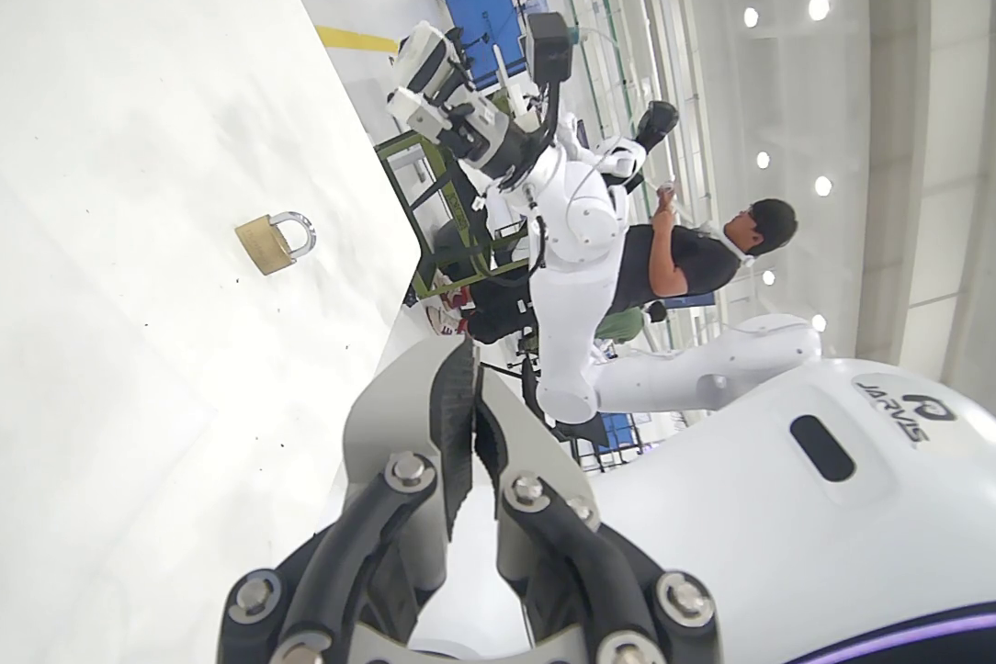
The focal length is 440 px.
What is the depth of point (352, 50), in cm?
247.7
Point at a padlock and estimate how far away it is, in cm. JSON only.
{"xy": [260, 237], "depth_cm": 36.4}
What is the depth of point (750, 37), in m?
3.955
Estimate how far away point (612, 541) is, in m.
0.081
